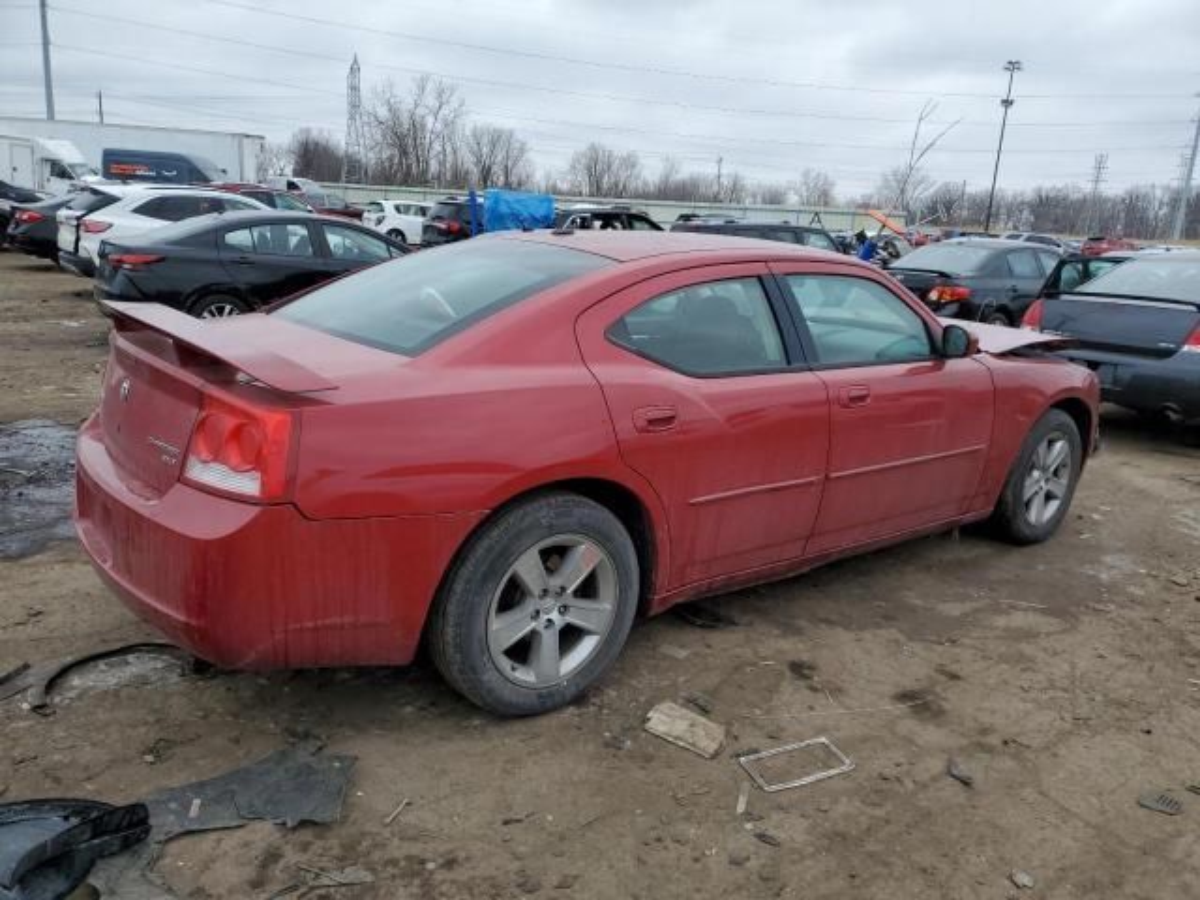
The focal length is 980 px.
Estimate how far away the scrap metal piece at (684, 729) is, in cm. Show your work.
Endpoints: (648, 711), (722, 746)
Actual size: about 26.4 cm
Apparent size = sqrt((722 - 648)^2 + (746 - 711)^2) = 82 px
Depth = focal length * actual size / apparent size = 980 * 26.4 / 82 = 315.5 cm
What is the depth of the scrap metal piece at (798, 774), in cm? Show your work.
Endpoints: (748, 777), (846, 753)
Actual size: about 30.8 cm
Apparent size = sqrt((846 - 748)^2 + (777 - 753)^2) = 101 px
Depth = focal length * actual size / apparent size = 980 * 30.8 / 101 = 298.9 cm
